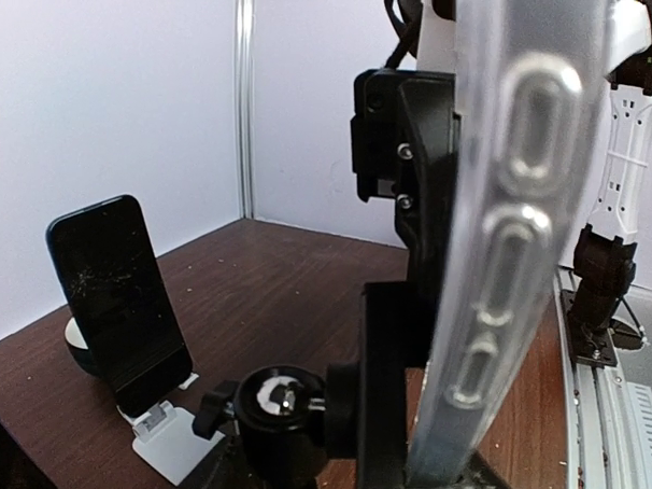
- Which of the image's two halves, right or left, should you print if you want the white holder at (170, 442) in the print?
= left
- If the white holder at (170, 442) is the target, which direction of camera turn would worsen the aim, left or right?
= right
